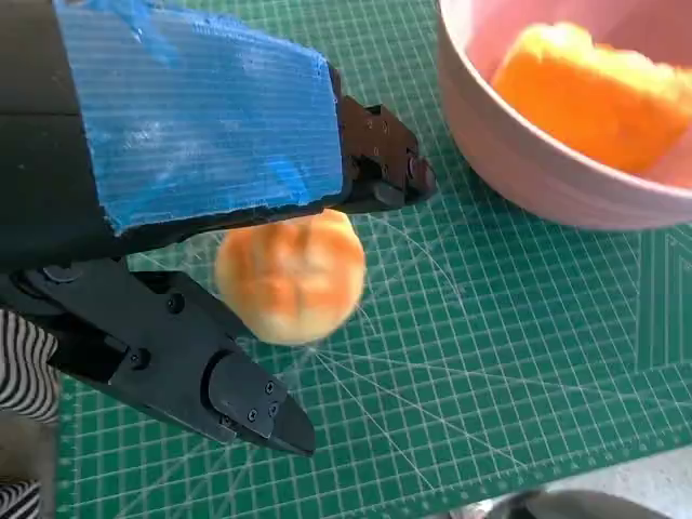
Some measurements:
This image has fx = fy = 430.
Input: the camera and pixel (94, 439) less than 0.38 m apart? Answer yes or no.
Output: yes
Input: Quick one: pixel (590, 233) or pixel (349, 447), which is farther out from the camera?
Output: pixel (590, 233)
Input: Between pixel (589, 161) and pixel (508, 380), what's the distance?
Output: 0.116 m
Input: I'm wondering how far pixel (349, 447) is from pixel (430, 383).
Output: 0.052 m
